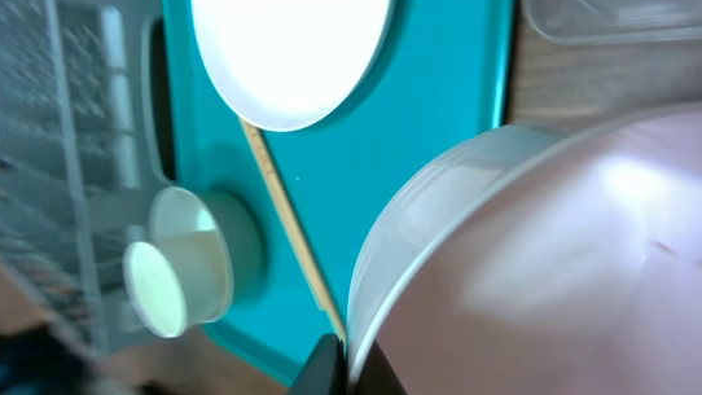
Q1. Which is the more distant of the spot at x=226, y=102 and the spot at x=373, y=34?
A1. The spot at x=226, y=102

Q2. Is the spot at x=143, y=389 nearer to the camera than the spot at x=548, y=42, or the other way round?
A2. The spot at x=548, y=42

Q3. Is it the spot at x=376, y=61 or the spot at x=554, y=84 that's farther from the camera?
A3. The spot at x=376, y=61

